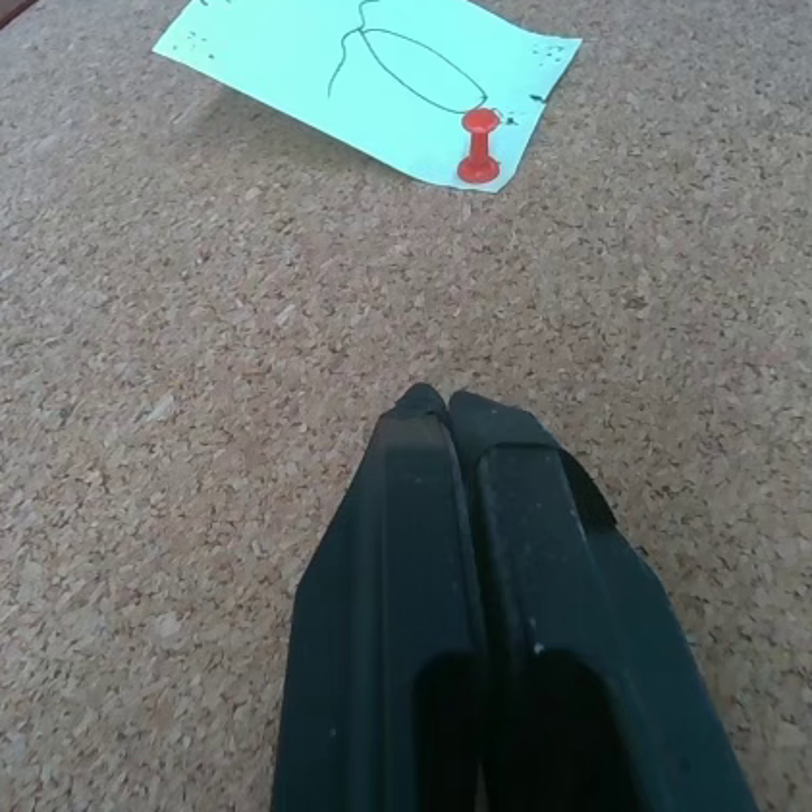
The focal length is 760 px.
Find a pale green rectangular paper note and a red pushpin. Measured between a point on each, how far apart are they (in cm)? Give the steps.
Pale green rectangular paper note: pixel (315, 26), depth: about 15.7 cm
Red pushpin: pixel (479, 166), depth: about 14.3 cm
Offset across the image: about 4.6 cm
Depth offset = 15.7 - 14.3 = 1.4 cm
Total distance = sqrt(offset across the image^2 + depth offset^2) = sqrt(4.6^2 + 1.4^2) = 4.8 cm
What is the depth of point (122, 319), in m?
0.135
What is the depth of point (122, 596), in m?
0.101
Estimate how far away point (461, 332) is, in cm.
11.9
